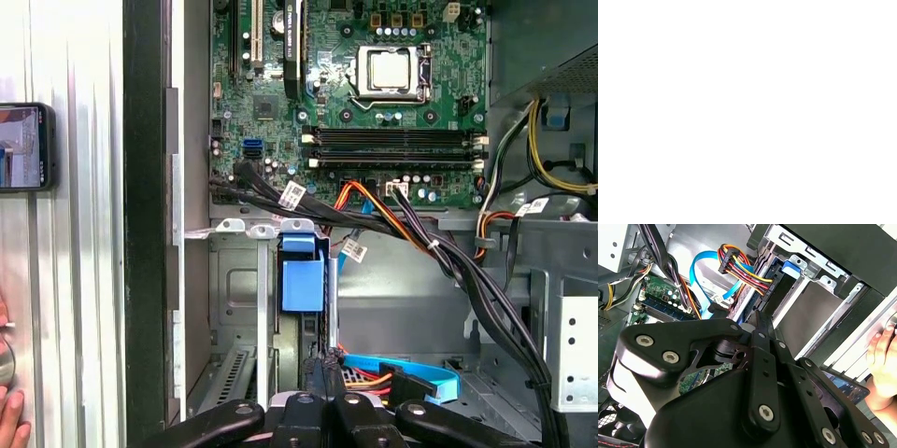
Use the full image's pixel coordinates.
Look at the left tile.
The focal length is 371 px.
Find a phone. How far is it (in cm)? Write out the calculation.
Position in the image: (24, 146)
Edges: (28, 102), (28, 190)
Span in the image = 190 - 102 = 88 px
Real span: about 7.9 cm
Distance = focal length * real span / span in the image = 371 * 7.9 / 88 = 33.3 cm
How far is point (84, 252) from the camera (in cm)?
34.8
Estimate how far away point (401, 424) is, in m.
0.107
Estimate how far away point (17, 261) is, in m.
0.349
